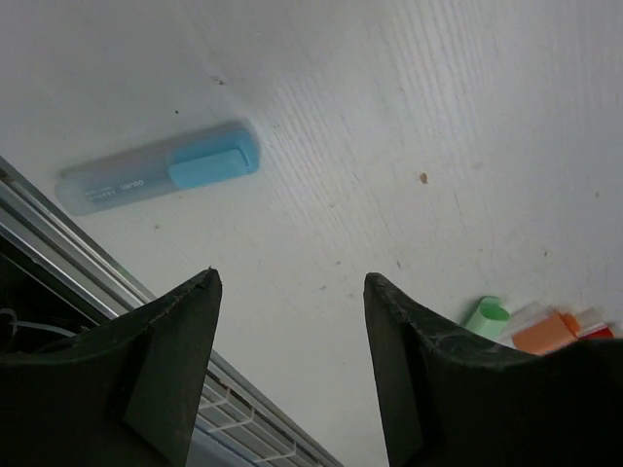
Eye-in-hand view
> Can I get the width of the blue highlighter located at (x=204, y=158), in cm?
roughly 3 cm
